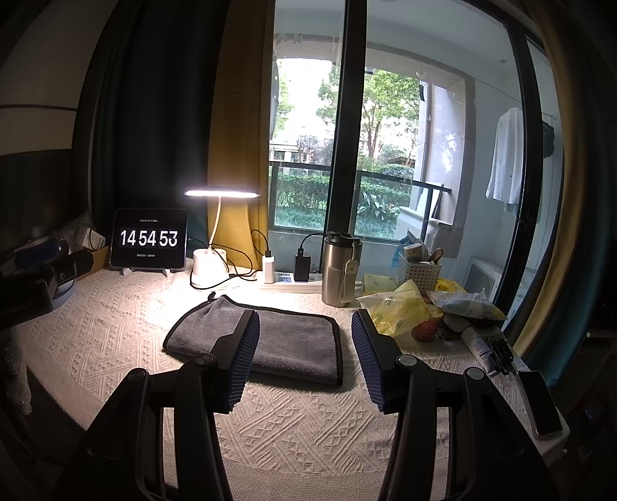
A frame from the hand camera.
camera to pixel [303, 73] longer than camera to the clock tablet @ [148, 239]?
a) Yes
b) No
a) Yes
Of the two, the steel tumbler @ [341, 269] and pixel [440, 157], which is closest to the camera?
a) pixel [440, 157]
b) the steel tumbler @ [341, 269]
b) the steel tumbler @ [341, 269]
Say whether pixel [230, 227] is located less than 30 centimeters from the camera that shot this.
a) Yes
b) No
b) No
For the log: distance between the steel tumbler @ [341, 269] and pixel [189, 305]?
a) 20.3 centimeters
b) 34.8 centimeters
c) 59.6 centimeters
b) 34.8 centimeters
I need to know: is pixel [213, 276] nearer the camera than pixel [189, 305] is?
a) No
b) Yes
a) No
